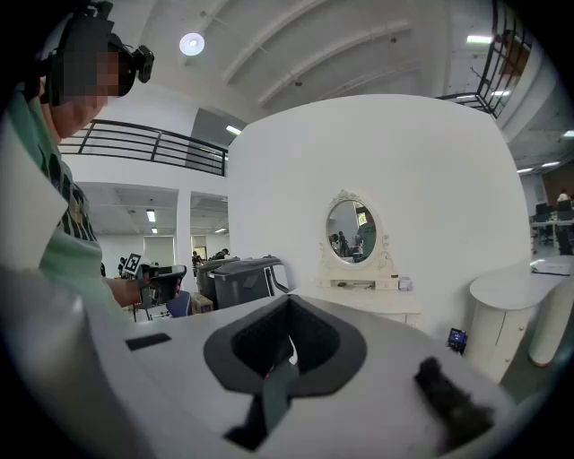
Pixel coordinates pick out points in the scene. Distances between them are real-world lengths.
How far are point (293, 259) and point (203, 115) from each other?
15.125 feet

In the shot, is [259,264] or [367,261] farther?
[259,264]

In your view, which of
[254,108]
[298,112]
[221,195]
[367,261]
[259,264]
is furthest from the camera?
[254,108]

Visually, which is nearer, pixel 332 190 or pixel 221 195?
pixel 332 190

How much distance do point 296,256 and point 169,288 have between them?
1303 millimetres

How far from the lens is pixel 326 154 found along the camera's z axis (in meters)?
1.268

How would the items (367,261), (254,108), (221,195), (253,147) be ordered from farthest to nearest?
1. (254,108)
2. (221,195)
3. (253,147)
4. (367,261)

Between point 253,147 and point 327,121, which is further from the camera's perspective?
point 253,147

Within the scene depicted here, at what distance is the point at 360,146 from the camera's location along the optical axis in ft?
3.424

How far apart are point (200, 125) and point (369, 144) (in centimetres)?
459.0

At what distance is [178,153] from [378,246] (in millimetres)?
3739

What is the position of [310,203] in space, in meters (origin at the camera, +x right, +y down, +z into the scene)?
(0.218, -0.274, 1.396)

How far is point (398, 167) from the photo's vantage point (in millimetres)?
857

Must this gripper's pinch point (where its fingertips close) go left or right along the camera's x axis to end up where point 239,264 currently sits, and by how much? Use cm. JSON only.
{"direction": "left", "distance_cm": 44.8}

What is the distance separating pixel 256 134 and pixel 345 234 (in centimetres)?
230.6

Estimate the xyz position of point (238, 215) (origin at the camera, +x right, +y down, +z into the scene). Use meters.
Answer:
(-0.959, -0.267, 2.404)

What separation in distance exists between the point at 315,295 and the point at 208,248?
6.705m

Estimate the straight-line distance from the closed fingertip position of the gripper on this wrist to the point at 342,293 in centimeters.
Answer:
106.2

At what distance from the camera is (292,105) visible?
388.0cm

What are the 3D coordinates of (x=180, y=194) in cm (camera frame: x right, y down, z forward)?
(-197.5, -63.4, 202.1)

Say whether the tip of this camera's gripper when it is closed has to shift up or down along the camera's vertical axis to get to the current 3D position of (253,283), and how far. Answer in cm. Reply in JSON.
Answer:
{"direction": "down", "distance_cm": 38.1}

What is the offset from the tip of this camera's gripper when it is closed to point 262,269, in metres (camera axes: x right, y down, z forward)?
(-0.240, 0.300, 1.063)

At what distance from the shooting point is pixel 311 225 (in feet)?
4.549

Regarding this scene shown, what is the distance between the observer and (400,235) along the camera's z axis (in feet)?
2.853

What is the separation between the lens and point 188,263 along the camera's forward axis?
6.447 feet

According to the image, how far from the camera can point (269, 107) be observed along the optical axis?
158.31 inches

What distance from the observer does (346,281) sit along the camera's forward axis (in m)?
1.118
